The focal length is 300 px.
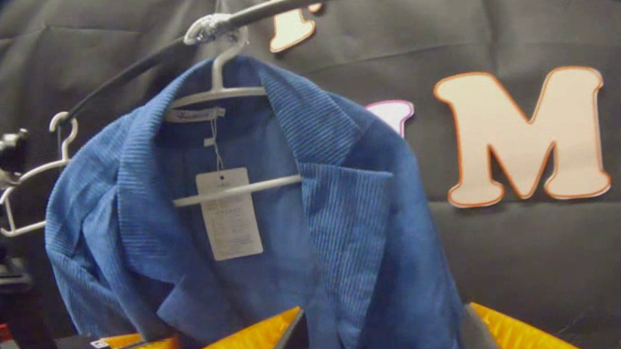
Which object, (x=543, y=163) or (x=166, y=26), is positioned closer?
(x=543, y=163)

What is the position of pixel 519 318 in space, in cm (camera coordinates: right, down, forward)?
(45.4, 37.5, 45.9)

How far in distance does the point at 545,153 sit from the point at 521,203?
128 millimetres

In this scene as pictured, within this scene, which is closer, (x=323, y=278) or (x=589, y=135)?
(x=323, y=278)

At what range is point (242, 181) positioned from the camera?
0.856 feet

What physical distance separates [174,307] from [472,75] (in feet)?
2.08

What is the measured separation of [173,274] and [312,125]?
182mm

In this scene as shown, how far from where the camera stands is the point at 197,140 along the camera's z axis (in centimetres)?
24.8

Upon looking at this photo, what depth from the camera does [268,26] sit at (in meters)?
0.81

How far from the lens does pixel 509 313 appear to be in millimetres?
474

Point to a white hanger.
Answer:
(224,92)

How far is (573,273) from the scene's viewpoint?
1.298ft

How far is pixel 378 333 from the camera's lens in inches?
11.94

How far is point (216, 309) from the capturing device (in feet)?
0.77

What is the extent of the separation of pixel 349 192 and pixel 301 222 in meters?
0.05

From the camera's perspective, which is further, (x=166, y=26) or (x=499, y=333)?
(x=166, y=26)

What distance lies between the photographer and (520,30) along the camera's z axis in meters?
0.43

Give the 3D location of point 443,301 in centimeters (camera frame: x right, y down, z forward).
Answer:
(14.7, 16.7, 28.3)
